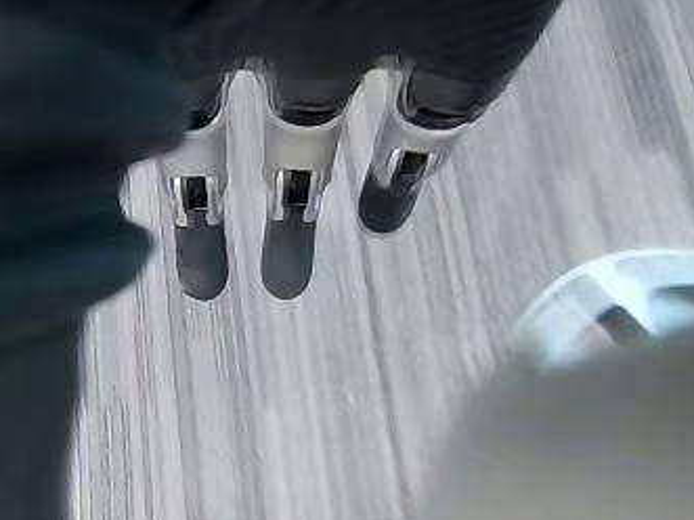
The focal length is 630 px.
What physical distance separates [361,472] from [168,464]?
20.9 centimetres

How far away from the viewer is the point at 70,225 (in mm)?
56

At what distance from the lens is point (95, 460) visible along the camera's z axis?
0.657 meters

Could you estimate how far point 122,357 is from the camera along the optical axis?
0.679 metres

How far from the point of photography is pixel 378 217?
0.183m

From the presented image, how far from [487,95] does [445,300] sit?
45.7cm

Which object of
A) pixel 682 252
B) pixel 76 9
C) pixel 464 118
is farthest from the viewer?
pixel 682 252

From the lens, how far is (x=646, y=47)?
22.41 inches

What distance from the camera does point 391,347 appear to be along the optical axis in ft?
1.889

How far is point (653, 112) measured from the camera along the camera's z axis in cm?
55.4

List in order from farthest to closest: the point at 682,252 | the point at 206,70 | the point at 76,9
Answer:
the point at 682,252, the point at 206,70, the point at 76,9

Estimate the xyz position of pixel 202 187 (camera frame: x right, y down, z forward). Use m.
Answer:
(-0.031, -0.016, 0.135)

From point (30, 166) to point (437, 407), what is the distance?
52.7 cm

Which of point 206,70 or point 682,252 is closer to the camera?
point 206,70

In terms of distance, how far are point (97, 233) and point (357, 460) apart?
53.5cm

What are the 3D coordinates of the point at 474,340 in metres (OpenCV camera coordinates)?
(0.105, 0.069, 0.552)

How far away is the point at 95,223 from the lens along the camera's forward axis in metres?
0.059

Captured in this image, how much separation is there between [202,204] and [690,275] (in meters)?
0.468

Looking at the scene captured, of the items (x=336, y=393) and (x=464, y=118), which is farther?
(x=336, y=393)

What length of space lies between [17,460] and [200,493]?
0.602 meters

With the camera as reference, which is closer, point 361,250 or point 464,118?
point 464,118

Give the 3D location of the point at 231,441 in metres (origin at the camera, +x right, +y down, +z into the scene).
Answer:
(-0.114, 0.180, 0.607)

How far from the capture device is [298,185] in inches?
5.91
